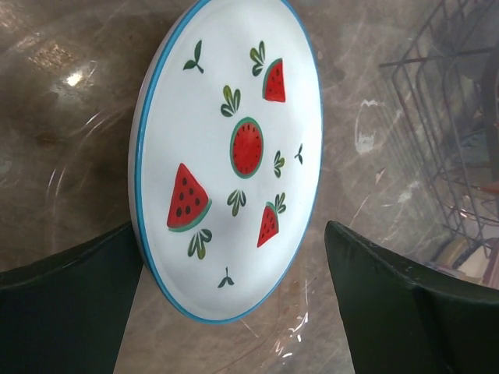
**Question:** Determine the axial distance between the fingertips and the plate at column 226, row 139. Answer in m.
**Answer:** 0.058 meters or so.

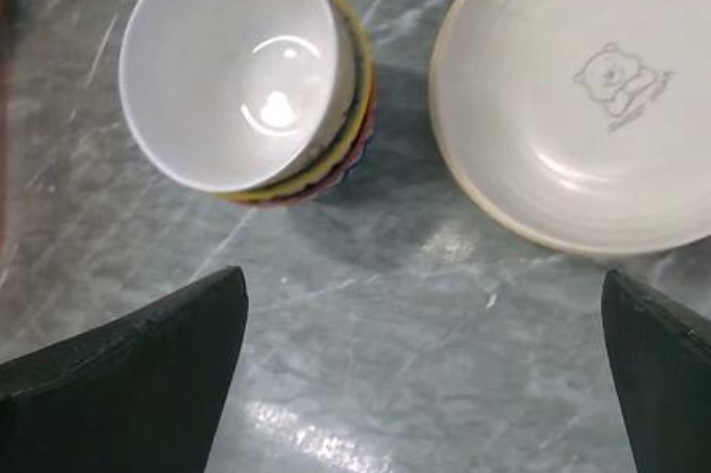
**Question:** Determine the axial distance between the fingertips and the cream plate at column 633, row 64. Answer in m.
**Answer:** 0.200 meters or so.

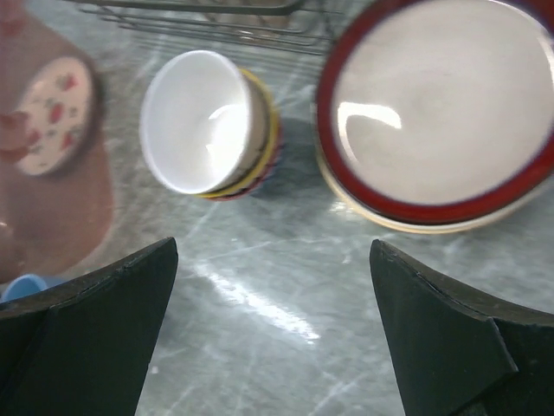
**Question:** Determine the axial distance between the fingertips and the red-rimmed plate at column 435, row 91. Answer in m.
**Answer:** 0.168 meters or so.

